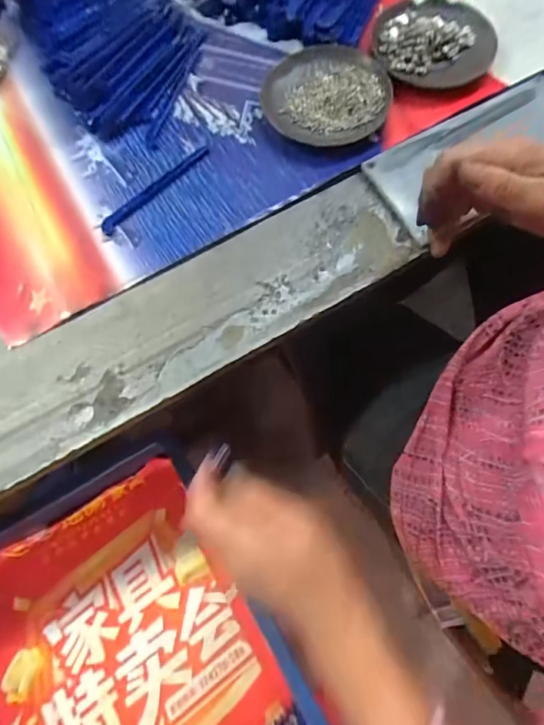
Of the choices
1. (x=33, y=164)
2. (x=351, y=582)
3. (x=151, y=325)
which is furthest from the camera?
(x=33, y=164)

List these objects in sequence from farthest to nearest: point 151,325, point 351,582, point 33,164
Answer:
point 33,164 → point 151,325 → point 351,582

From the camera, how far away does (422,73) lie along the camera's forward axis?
0.41 metres

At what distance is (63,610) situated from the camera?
439mm

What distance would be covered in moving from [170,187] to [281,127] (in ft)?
0.38

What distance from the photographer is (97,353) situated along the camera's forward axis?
1.122 ft

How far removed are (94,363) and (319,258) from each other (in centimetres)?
20.1

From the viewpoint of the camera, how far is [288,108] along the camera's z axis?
40.0 cm

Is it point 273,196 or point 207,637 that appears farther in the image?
point 207,637

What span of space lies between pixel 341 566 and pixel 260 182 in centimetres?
31.8

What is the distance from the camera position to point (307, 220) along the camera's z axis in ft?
1.22

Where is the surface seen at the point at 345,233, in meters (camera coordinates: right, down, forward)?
(0.063, -0.110, 0.371)

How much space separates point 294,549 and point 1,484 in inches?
8.45

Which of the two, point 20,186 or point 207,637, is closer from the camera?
point 20,186

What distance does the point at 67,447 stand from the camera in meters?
0.32

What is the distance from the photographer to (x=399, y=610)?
875 millimetres

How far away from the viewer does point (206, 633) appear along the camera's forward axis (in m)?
0.43

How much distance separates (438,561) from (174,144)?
450mm

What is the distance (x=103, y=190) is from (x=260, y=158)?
0.14 m

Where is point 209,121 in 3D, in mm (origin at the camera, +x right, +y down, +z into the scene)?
(-59, -229, 411)

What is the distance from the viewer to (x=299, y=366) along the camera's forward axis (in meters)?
0.55

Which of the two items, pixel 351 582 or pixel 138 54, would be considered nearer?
pixel 351 582

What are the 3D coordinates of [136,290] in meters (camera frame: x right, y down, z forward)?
(-0.112, -0.059, 0.356)
